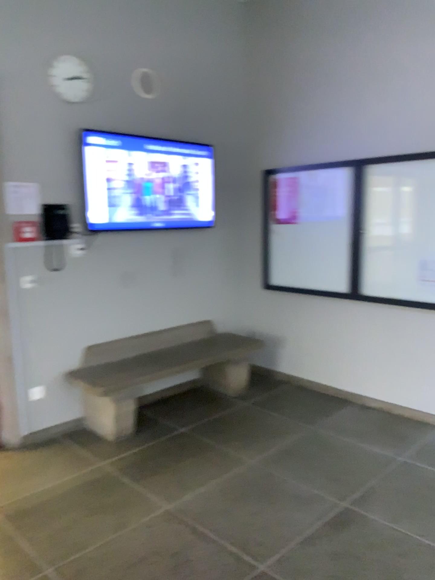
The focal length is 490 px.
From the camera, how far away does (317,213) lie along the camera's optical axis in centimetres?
425

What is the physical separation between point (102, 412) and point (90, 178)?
168 centimetres

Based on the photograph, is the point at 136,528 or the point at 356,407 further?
the point at 356,407

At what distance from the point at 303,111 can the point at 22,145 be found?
234 centimetres

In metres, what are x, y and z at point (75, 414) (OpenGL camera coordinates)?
(-1.08, -1.00, -3.72)

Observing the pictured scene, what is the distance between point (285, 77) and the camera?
4340mm

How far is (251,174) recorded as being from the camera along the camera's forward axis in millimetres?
4789

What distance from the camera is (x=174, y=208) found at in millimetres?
4109

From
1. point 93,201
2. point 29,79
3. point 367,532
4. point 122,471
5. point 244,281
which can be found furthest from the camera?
point 244,281

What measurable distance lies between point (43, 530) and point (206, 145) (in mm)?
3212

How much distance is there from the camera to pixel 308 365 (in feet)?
14.8

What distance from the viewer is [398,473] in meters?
2.94

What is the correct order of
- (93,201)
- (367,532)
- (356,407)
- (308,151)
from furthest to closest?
(308,151)
(356,407)
(93,201)
(367,532)

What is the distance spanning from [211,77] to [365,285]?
7.44ft

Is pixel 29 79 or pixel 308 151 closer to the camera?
pixel 29 79

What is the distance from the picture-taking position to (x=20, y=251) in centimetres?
329

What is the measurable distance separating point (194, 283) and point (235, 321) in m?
0.70

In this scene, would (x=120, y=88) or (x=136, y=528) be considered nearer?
(x=136, y=528)

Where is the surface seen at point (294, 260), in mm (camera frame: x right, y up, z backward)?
(718, 212, -4496)

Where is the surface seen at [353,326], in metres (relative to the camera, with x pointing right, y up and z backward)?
(1.15, -0.36, -4.11)

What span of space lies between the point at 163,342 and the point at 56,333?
3.05ft

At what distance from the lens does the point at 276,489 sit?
2795mm

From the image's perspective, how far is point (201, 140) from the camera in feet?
14.2
